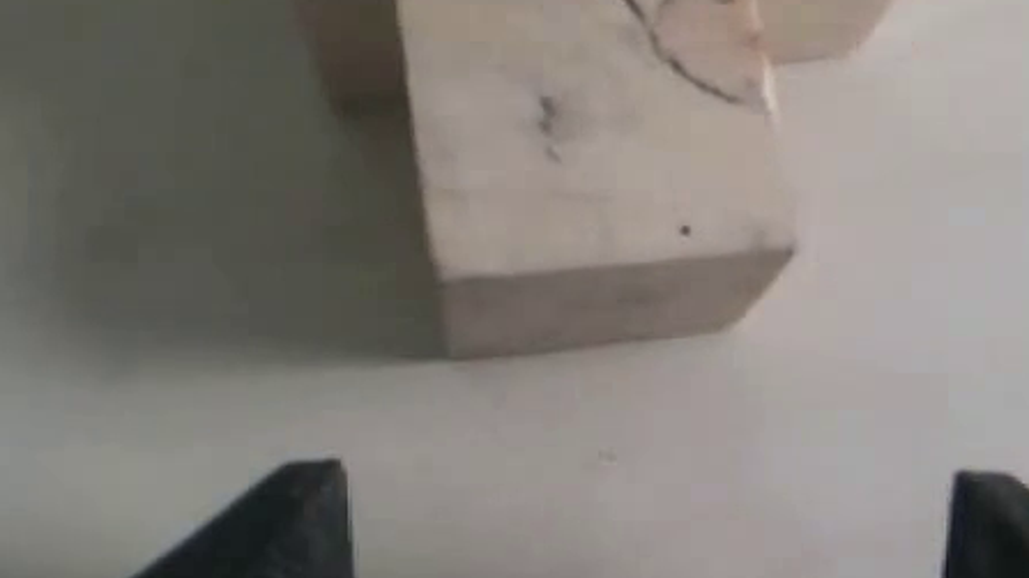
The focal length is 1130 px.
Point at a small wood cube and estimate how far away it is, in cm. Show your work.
Location: (604, 185)
Endpoints: (419, 159), (773, 113)
Apparent size = sqrt((773 - 419)^2 + (159 - 113)^2) = 357 px
Real size ≈ 3.8 cm
Depth = focal length * real size / apparent size = 1130 * 3.8 / 357 = 12.0 cm
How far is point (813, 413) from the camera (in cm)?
15.5
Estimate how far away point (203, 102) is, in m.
0.156
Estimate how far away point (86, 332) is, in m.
0.145
